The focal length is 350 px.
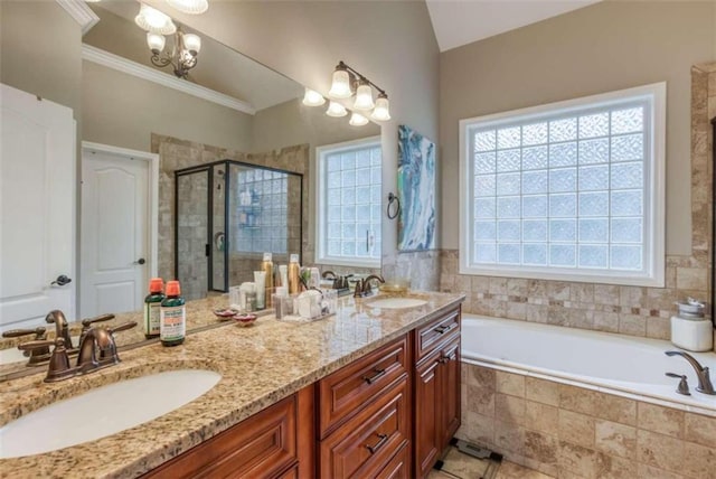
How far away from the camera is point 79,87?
1.02 metres

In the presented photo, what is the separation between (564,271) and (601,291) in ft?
0.92

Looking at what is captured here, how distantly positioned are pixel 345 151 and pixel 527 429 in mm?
1940

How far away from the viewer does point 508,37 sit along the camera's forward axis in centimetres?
304

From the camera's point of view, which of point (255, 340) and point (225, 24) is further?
point (225, 24)

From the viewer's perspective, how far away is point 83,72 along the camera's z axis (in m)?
1.03

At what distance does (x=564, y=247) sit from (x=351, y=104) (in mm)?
2040

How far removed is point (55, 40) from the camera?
0.95 m

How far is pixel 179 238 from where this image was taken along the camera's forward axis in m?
1.29

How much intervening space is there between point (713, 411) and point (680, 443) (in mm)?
209

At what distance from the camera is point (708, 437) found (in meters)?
1.57

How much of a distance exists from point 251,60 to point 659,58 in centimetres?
279

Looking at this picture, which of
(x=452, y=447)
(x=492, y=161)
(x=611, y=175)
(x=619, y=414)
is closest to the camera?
(x=619, y=414)

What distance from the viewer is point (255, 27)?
1616 mm

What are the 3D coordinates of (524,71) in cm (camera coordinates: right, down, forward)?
(141, -143, 298)

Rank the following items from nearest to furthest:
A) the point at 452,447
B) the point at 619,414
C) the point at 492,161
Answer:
the point at 619,414
the point at 452,447
the point at 492,161

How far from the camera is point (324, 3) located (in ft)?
6.62

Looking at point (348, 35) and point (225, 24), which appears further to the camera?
point (348, 35)

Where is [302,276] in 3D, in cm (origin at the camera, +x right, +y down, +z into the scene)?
(-29, 19, 182)

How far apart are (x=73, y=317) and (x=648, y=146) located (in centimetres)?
340

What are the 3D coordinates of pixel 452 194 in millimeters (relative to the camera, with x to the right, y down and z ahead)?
(889, -426, 3312)

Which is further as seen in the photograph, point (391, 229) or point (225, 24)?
point (391, 229)

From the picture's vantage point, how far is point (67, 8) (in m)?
0.98
